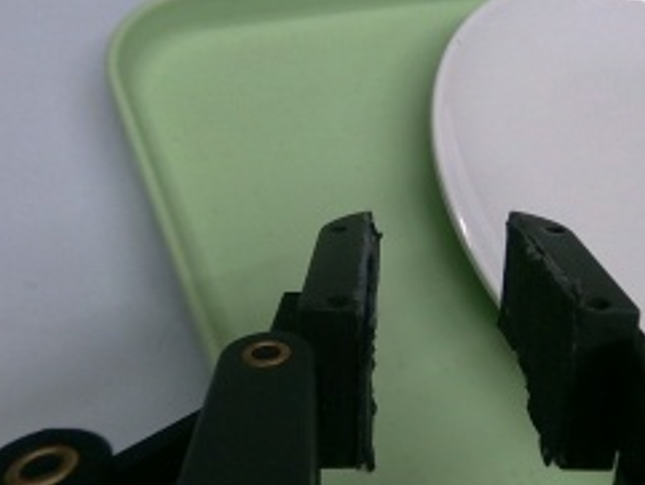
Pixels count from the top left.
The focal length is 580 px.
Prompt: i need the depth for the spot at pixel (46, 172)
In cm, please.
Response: 17.1

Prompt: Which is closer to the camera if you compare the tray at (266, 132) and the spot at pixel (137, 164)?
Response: spot at pixel (137, 164)

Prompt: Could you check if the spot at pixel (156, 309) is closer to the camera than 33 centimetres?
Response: yes

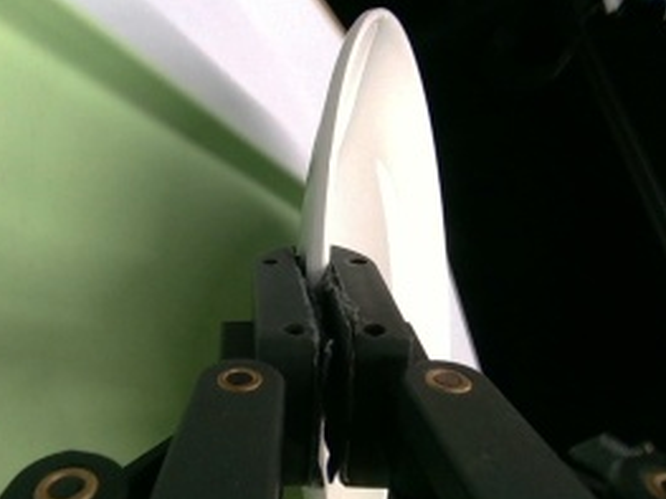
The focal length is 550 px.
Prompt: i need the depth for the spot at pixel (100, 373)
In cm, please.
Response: 12.7

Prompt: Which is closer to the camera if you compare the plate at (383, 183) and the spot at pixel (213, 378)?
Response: spot at pixel (213, 378)

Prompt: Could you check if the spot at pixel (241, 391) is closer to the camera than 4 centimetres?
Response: no

